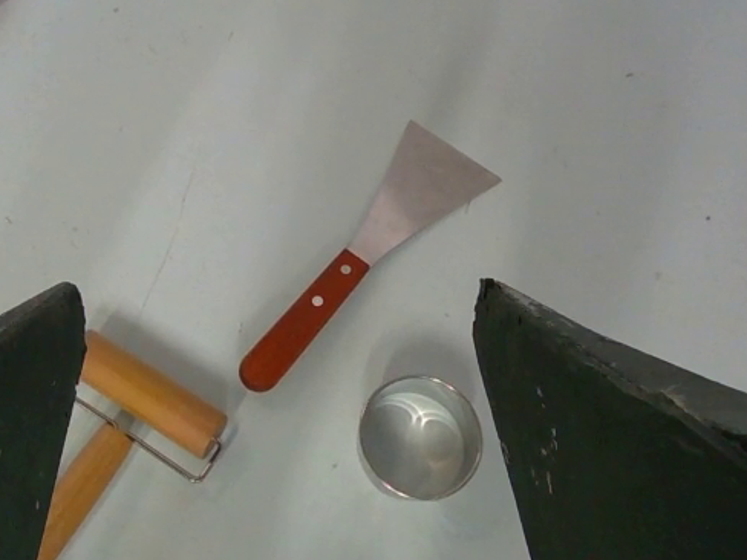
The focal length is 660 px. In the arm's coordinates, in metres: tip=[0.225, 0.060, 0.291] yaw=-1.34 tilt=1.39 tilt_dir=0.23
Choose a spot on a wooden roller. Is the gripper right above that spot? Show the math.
Wooden roller: pixel (140, 401)
Where the gripper would land: (276, 475)
Error right in the image ≈ -0.082 m
Error up in the image ≈ 0.038 m
Image right, in the arm's axes = (cos(yaw), sin(yaw)) = (cos(-1.34), sin(-1.34)) = (0.229, -0.973)
Image up, in the arm's axes = (-sin(yaw), cos(yaw)) = (0.973, 0.229)
Move = error right × image right + error up × image up = -0.082 × (0.229, -0.973) + 0.038 × (0.973, 0.229) = (0.018, 0.088) m
New position = tip + move = (0.225, 0.060) + (0.018, 0.088) = (0.243, 0.148) m
Distance to move = √(0.018² + 0.088²) = 0.090 m
Lined up (within 0.02 m)? 0.090 ≥ 0.02, so no
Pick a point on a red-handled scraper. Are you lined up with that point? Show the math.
Red-handled scraper: pixel (369, 251)
Where the gripper would land: (276, 475)
Error right in the image ≈ 0.064 m
Error up in the image ≈ 0.147 m
Image right, in the arm's axes = (cos(yaw), sin(yaw)) = (cos(-1.34), sin(-1.34)) = (0.229, -0.973)
Image up, in the arm's axes = (-sin(yaw), cos(yaw)) = (0.973, 0.229)
Move = error right × image right + error up × image up = 0.064 × (0.229, -0.973) + 0.147 × (0.973, 0.229) = (0.158, -0.029) m
New position = tip + move = (0.225, 0.060) + (0.158, -0.029) = (0.383, 0.031) m
Distance to move = √(0.158² + (-0.029)²) = 0.161 m
Lined up (within 0.02 m)? 0.161 ≥ 0.02, so no
